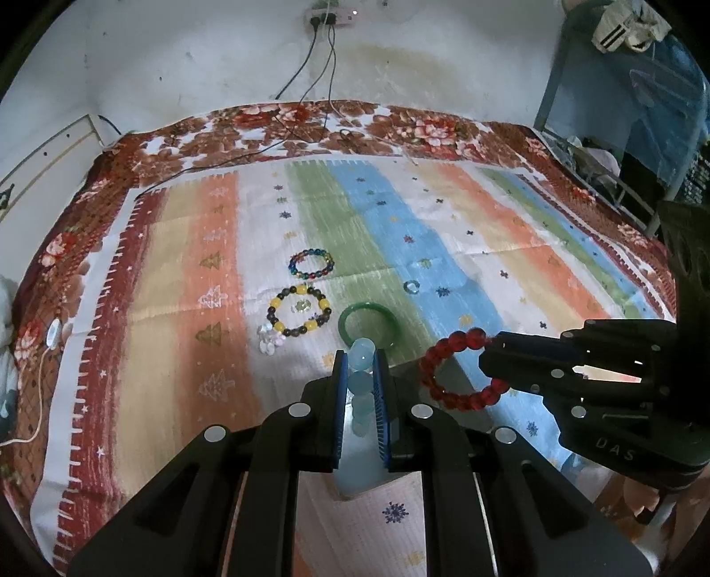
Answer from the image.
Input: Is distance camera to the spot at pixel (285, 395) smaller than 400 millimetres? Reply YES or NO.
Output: YES.
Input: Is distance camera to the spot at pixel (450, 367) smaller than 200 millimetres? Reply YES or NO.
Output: NO.
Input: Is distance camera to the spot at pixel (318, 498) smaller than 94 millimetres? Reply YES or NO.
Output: NO.
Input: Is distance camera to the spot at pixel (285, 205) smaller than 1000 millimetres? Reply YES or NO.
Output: YES.
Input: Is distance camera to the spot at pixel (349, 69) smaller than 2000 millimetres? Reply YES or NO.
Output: YES.
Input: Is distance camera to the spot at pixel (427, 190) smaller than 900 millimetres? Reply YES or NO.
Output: YES.
